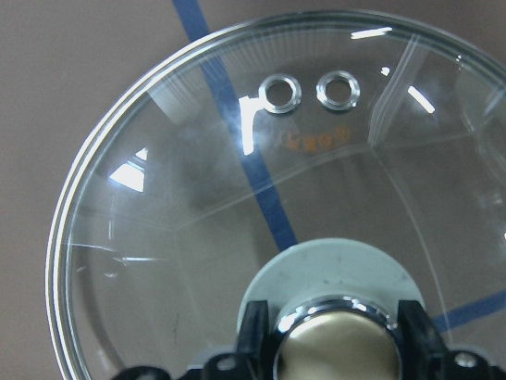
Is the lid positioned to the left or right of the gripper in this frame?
My answer: left.
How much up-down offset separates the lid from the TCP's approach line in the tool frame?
It's 3 inches up.
